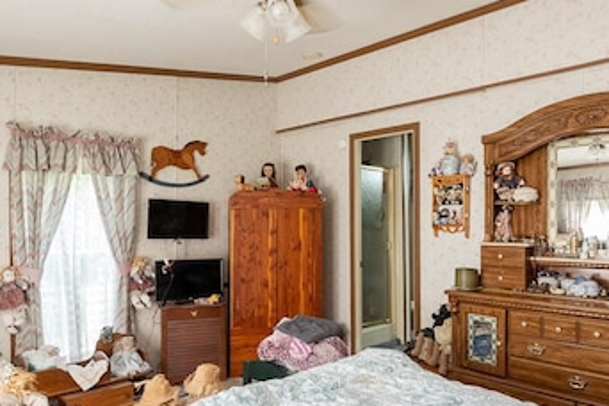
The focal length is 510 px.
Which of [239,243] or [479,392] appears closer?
[479,392]

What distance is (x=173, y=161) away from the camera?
4.76 m

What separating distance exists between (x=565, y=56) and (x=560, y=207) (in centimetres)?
92

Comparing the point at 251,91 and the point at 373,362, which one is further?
the point at 251,91

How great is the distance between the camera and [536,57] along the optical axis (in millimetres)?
3182

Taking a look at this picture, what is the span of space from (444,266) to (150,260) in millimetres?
2557

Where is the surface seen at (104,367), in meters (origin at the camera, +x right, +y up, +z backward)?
(-1.58, -1.31, -4.05)

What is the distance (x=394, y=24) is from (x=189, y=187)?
93.3 inches

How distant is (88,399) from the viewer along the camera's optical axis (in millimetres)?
3731

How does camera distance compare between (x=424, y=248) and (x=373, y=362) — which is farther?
(x=424, y=248)

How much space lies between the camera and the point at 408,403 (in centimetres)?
195

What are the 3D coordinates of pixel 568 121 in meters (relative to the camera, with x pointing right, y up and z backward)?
(1.57, 0.48, -3.03)

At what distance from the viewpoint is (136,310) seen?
4.56m

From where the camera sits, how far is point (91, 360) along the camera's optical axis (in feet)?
13.6

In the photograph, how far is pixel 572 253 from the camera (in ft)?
10.1

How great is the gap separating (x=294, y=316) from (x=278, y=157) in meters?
1.68

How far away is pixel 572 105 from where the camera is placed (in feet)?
9.89

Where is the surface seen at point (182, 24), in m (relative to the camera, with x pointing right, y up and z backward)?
(-0.82, 1.20, -3.55)

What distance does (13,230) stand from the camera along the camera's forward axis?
4.14 meters

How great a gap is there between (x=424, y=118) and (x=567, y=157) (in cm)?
118

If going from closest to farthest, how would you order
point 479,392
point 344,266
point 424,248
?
point 479,392 → point 424,248 → point 344,266

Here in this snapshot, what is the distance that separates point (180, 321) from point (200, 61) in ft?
7.38

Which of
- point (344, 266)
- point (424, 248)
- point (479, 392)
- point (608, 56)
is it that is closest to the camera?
point (479, 392)
